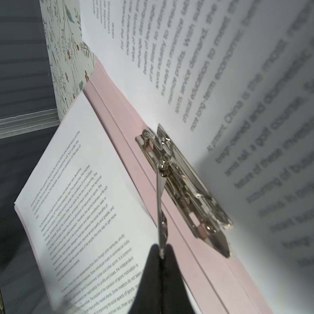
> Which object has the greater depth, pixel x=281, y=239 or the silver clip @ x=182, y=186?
silver clip @ x=182, y=186
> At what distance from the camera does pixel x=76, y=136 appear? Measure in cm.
20
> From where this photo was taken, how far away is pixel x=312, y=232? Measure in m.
0.06
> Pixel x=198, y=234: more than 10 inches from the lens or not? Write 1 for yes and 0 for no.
0
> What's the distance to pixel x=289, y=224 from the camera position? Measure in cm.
7
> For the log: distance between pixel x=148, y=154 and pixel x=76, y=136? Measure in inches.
4
